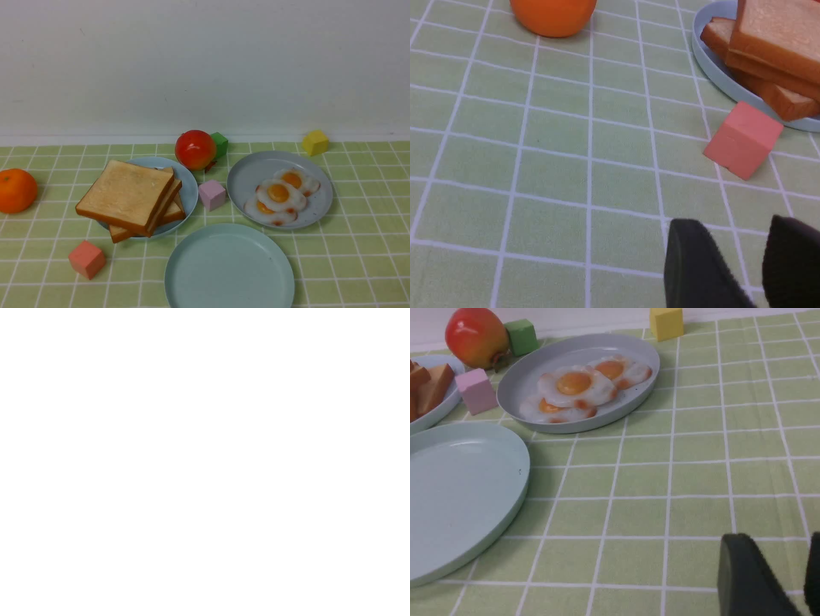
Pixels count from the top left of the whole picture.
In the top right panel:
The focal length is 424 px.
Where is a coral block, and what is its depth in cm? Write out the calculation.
Pixel: (743, 139)
Edge pixels: (726, 168), (762, 111)
Apparent size = sqrt((762 - 726)^2 + (168 - 111)^2) = 67 px
Physical size ≈ 4.7 cm
Distance = focal length * physical size / apparent size = 424 * 4.7 / 67 = 29.7 cm
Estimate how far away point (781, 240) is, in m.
0.106
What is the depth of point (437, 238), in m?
0.223
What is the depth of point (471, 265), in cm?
21.8
